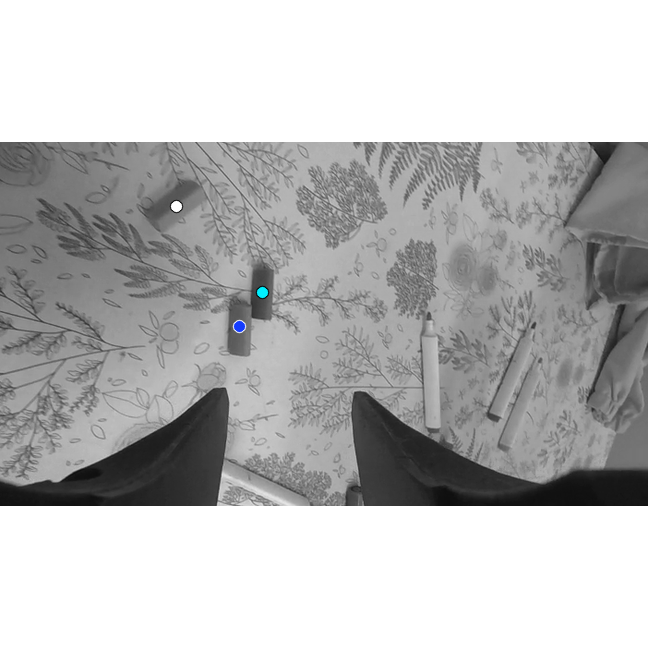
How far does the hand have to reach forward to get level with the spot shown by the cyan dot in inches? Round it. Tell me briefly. Estimated 4 in.
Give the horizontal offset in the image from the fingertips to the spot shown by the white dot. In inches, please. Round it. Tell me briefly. Around 2 in left.
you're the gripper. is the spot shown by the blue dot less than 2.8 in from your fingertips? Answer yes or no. no
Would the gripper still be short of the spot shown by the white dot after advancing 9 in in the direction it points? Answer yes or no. no
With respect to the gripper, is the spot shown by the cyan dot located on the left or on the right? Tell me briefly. Looks like left.
